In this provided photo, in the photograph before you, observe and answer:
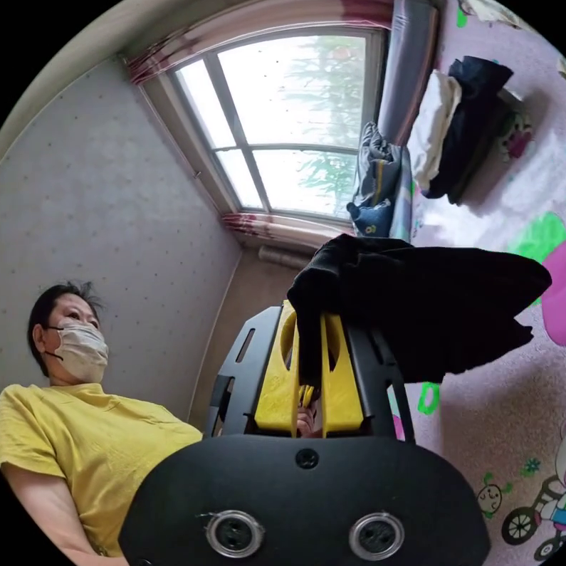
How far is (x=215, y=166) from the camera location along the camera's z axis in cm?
231.1

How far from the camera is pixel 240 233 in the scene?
3108mm

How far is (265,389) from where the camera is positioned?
0.07 meters

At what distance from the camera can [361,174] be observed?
4.065 ft

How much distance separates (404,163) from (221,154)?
2.12 metres

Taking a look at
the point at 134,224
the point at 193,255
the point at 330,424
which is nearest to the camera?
the point at 330,424

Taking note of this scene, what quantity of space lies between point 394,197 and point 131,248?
7.701ft

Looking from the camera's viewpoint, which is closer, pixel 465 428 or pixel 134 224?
pixel 465 428

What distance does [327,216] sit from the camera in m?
2.61

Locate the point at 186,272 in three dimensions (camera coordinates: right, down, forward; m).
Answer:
(-1.285, -0.157, 2.513)

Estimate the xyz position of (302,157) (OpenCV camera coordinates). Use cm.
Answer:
(18.6, -137.9, 197.3)

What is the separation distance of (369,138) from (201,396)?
12.676 ft

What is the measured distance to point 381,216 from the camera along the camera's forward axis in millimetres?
1121

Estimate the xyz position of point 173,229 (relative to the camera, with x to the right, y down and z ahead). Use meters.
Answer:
(-1.319, -0.653, 2.200)

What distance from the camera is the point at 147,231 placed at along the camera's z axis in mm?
1879

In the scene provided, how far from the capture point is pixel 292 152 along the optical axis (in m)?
1.95

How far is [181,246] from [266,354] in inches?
105.23

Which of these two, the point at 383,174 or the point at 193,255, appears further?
the point at 193,255

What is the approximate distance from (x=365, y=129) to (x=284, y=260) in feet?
7.24

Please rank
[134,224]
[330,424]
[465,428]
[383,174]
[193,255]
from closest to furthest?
[330,424]
[465,428]
[383,174]
[134,224]
[193,255]

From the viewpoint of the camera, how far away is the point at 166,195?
6.530ft

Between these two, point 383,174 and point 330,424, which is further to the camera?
point 383,174

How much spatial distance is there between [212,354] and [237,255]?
1728mm
